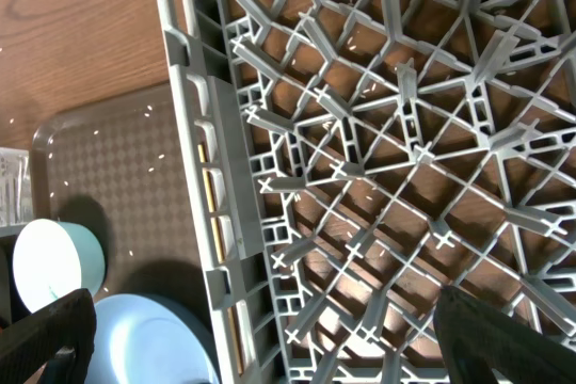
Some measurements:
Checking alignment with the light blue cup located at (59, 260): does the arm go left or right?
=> Easy: left.
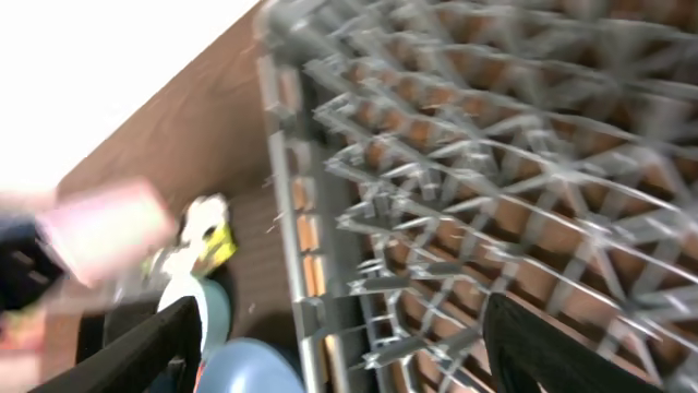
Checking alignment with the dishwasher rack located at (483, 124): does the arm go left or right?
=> Easy: right.
